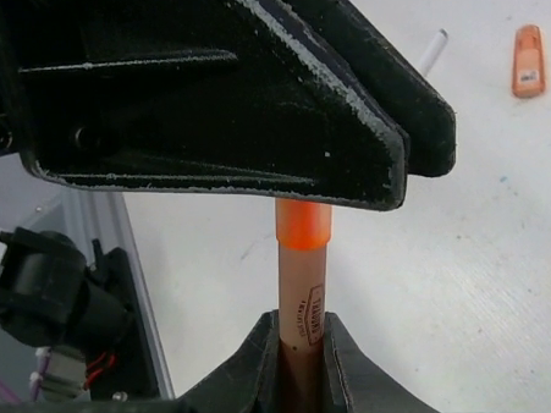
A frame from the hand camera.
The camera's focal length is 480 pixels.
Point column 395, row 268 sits 399 mm from the camera.
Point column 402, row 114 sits 86 mm from the camera.
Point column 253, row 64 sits 81 mm from the camera.
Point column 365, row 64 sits 88 mm from the camera.
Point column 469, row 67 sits 478 mm from the camera.
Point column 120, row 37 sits 98 mm from the camera.
